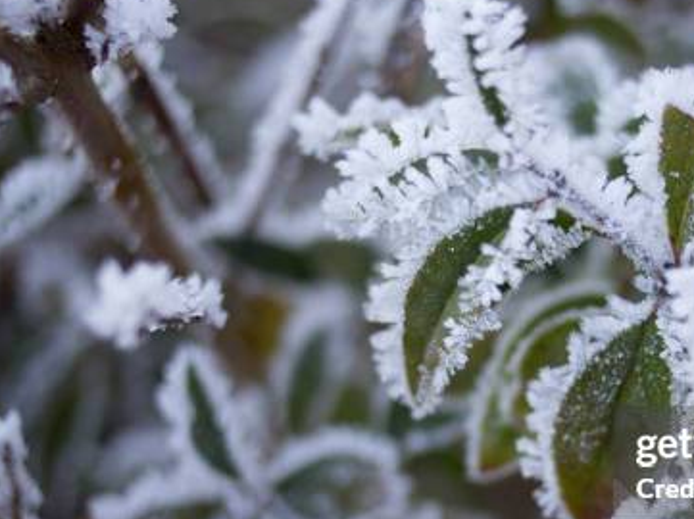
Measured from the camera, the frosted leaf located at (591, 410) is 9.8 inches away.
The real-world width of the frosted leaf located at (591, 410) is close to 0.8 inches.
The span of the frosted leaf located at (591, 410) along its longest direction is 1.3 inches.
